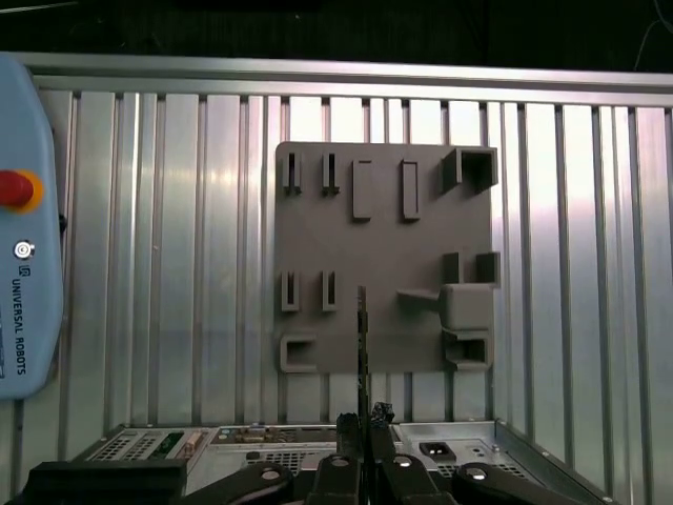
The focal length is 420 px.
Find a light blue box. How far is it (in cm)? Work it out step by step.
Position in the image: (22, 263)
Endpoints: (31, 78), (31, 395)
Apparent size = 395 - 78 = 317 px
True size ≈ 27.2 cm
Depth = focal length * true size / apparent size = 420 * 27.2 / 317 = 36.0 cm
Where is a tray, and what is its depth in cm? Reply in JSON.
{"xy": [383, 253], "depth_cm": 39.5}
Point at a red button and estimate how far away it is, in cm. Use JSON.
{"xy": [14, 189], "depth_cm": 33.1}
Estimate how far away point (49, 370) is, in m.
0.376
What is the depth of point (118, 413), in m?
0.378
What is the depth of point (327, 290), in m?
0.369
